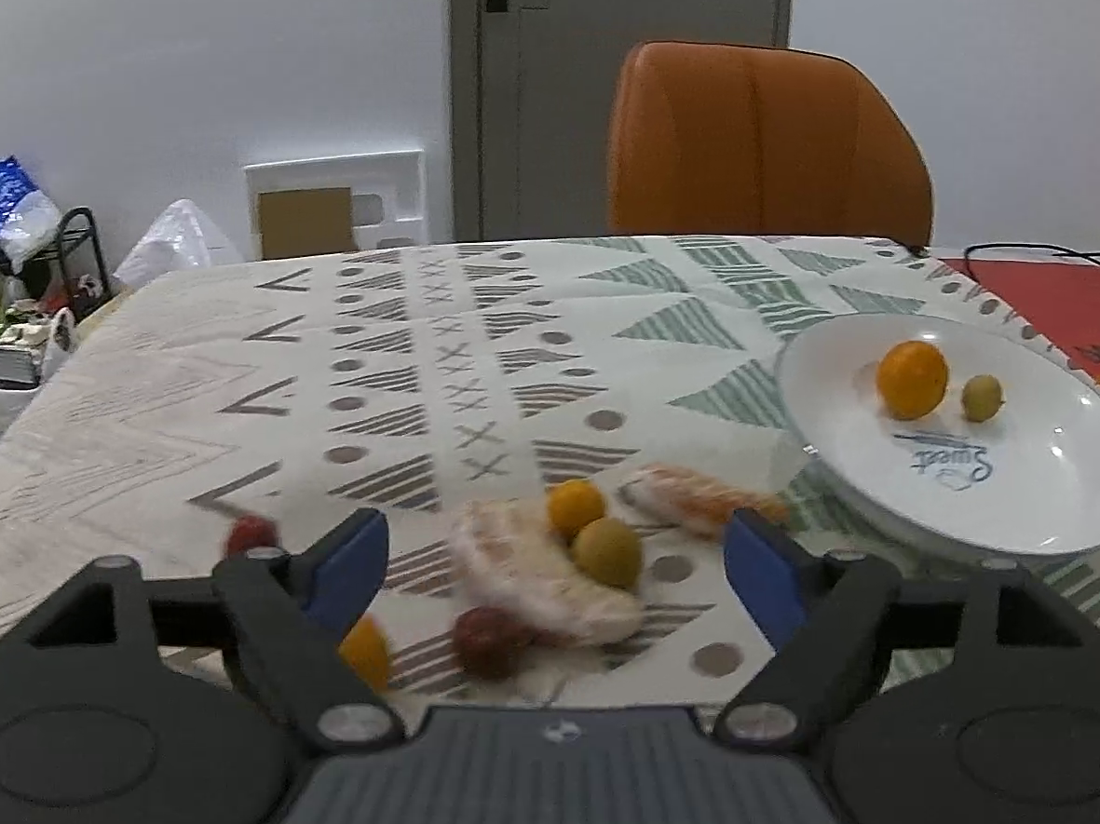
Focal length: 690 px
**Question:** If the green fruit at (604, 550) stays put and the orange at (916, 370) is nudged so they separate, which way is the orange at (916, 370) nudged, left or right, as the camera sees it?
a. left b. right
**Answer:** b.

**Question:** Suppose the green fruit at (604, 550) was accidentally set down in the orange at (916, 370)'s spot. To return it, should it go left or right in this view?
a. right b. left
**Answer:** b.

